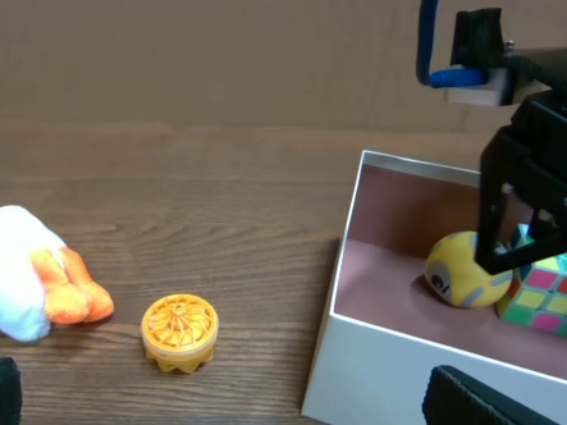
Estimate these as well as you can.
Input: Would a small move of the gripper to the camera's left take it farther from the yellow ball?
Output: yes
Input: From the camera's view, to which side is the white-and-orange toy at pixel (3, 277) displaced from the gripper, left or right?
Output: left
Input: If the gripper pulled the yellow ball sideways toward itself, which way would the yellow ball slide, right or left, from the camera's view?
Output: left
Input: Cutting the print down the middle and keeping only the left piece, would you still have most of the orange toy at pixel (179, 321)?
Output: yes
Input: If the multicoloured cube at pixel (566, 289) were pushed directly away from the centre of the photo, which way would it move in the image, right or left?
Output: right
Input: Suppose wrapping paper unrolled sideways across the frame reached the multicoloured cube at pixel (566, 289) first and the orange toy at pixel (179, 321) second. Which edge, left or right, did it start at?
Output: right
